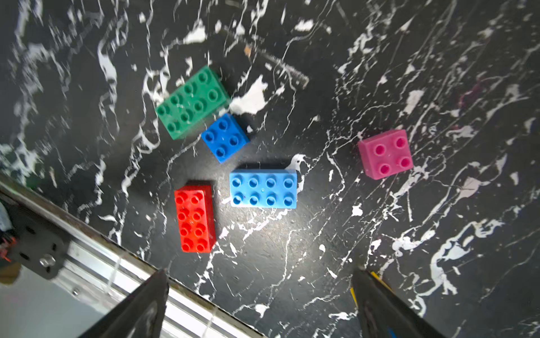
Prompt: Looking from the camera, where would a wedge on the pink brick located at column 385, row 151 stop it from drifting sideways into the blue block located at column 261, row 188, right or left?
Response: left

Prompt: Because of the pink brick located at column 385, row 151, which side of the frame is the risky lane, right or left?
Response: right

